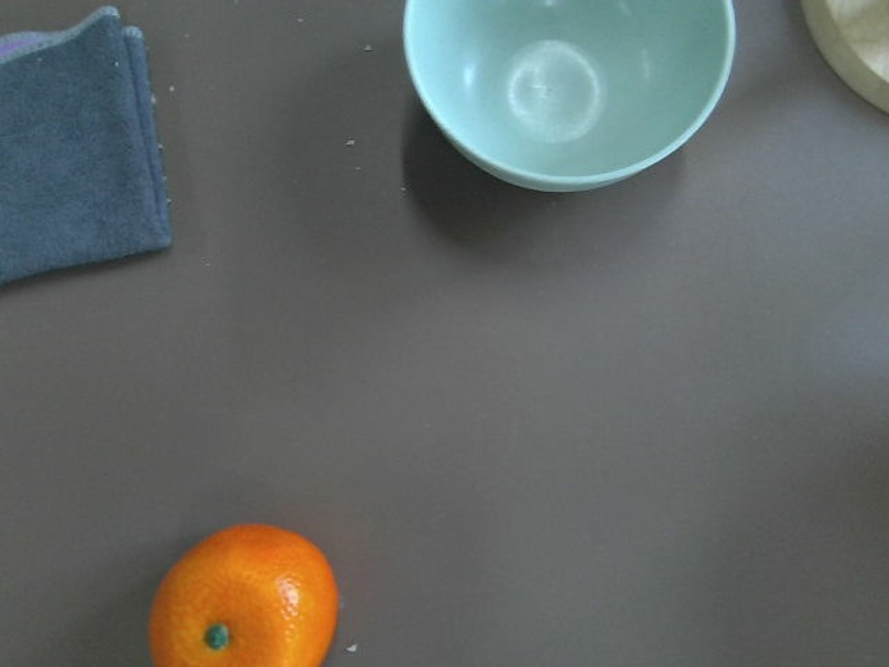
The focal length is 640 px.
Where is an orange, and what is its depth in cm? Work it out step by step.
Position in the image: (247, 598)
Endpoints: (156, 596), (336, 596)
Apparent span = 336 - 156 = 180 px
Actual span ≈ 7.0 cm
Distance = focal length * actual span / apparent span = 640 * 7.0 / 180 = 24.9 cm
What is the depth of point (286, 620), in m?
0.243
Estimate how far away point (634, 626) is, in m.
0.286
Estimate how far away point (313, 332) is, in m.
0.308
